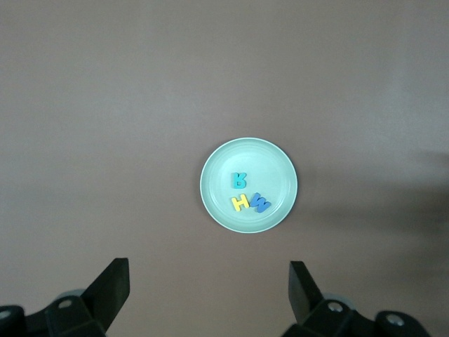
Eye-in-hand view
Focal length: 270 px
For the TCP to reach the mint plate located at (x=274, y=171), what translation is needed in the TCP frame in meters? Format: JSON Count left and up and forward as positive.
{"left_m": -0.110, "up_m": 0.026, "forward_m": 0.411}
